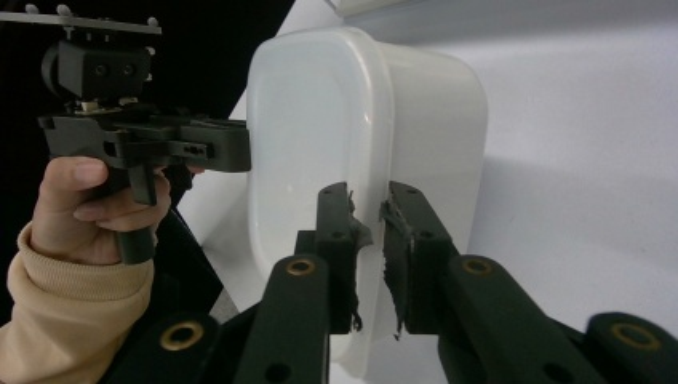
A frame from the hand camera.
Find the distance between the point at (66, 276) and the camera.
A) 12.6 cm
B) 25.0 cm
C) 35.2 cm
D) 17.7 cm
B)
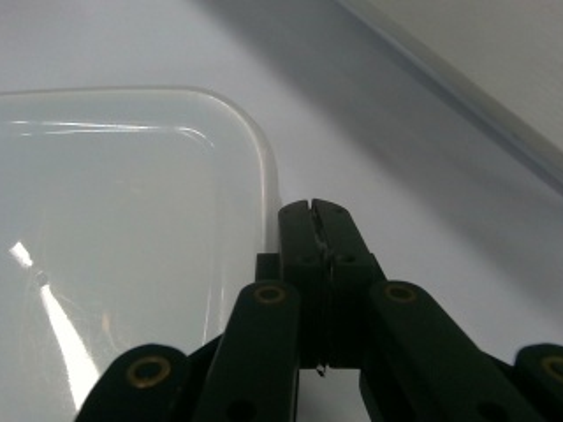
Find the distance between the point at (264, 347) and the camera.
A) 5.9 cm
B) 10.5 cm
A)
